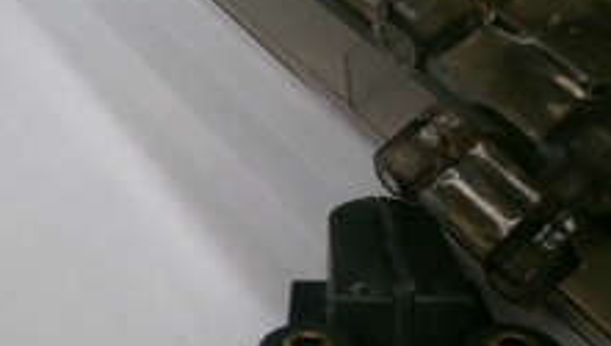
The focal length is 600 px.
Operator: Quick one: depth of point <429, 217> (centimeters)? Round it.
Robot: 9
Operator: What depth would a depth sensor at the camera report for point <551, 89> (centimeters)? Round it.
Robot: 7
Operator: How much farther than point <446, 314> is point <194, 128> from the camera (centimeters)? Round it.
Robot: 7
Operator: depth of point <189, 48>
Measure in centimeters. Round it.
Robot: 14
Operator: How far off is point <150, 156> from whoever took this picture (centimeters)? Round it.
Robot: 13
Operator: In this picture, how far from the camera is point <283, 134> (centimeters)? Round it.
Robot: 13
Operator: I need the actual distance from point <551, 89> to point <283, 134>, not the on-screen one. Measure in centimeters. Round it.
Robot: 7
